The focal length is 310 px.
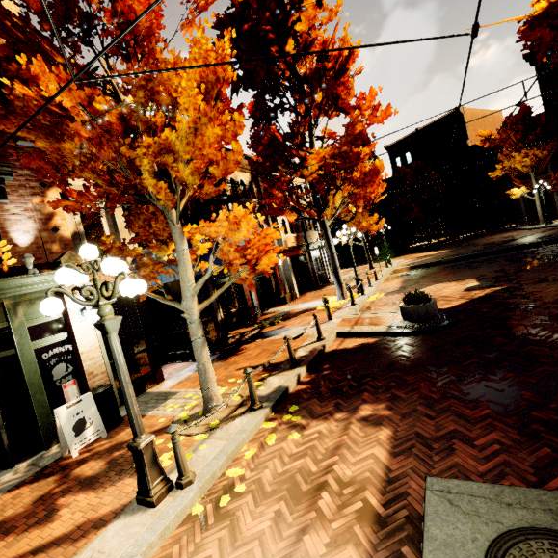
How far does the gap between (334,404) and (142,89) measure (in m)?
6.84

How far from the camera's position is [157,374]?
9620 mm

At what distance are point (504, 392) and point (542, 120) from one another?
31.4 m

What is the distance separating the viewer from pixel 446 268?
18.0 metres

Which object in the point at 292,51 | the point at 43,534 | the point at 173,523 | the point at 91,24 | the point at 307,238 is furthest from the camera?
the point at 307,238

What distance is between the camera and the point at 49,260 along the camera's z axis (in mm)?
7322

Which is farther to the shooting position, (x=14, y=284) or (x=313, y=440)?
(x=14, y=284)

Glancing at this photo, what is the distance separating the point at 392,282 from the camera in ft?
58.2

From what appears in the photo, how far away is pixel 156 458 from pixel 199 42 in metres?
6.85

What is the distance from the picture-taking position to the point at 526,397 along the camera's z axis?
482 centimetres

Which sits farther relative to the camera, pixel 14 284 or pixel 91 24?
pixel 14 284

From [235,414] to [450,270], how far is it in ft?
49.9

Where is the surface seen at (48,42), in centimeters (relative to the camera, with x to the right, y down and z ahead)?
(-373, -383, 483)

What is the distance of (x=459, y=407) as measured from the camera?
16.4 ft

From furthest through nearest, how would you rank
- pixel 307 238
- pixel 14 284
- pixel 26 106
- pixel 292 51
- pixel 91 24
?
pixel 307 238, pixel 292 51, pixel 14 284, pixel 91 24, pixel 26 106

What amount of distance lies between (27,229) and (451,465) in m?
9.25

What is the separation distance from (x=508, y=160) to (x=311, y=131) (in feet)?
76.4

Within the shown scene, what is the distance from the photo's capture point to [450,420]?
4.74m

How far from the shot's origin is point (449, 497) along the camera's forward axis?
3464mm

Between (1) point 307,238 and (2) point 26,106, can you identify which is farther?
(1) point 307,238

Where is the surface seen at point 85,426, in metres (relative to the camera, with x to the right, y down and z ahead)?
(-4.08, 3.09, 6.55)

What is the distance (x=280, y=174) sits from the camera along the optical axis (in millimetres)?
14396

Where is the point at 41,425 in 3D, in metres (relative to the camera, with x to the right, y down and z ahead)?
(-5.13, 3.15, 6.72)
